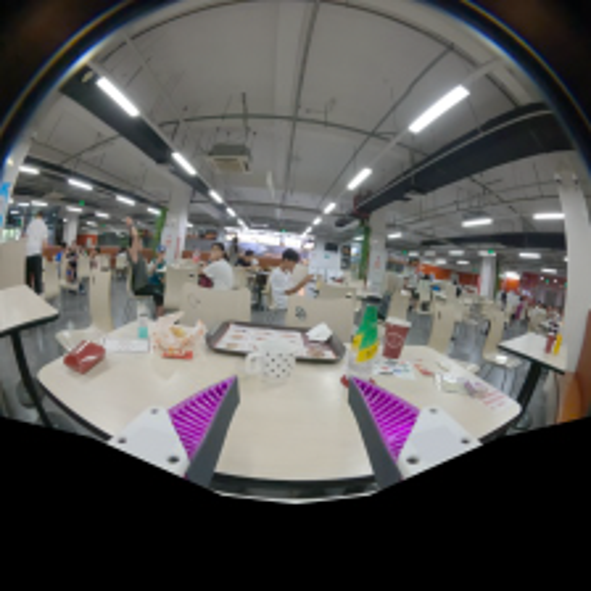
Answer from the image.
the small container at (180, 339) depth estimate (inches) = 22.1
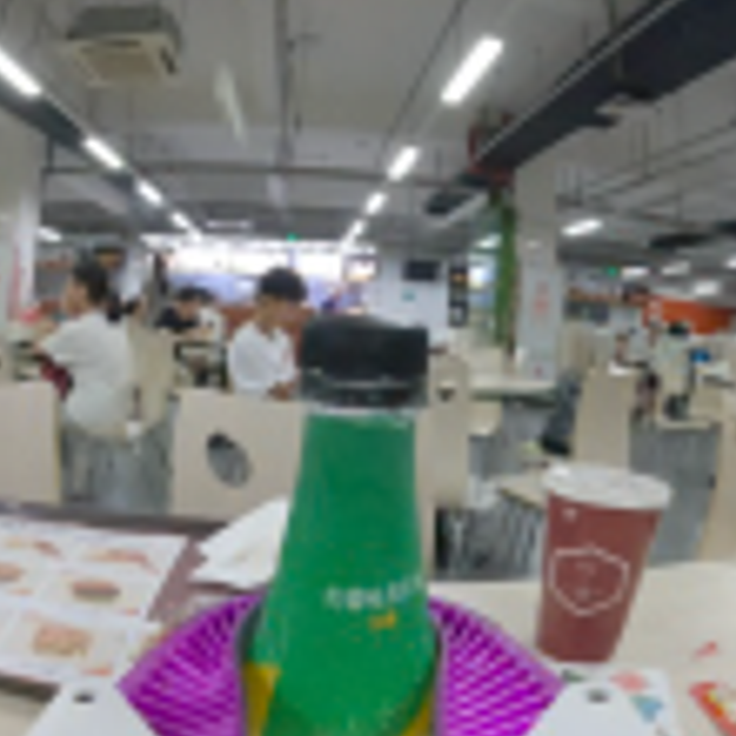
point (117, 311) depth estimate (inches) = 100.0
